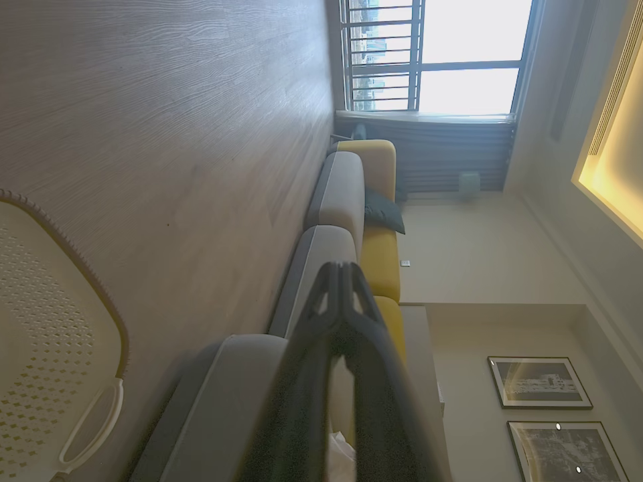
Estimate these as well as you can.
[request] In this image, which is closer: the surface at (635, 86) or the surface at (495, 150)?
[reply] surface at (635, 86)
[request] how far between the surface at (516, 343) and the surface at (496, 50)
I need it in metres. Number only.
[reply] 3.31
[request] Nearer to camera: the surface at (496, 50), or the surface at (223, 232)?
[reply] surface at (223, 232)
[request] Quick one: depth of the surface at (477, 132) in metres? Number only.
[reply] 3.54
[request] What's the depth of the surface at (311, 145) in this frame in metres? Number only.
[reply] 2.38
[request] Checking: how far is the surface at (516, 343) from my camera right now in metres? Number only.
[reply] 2.50
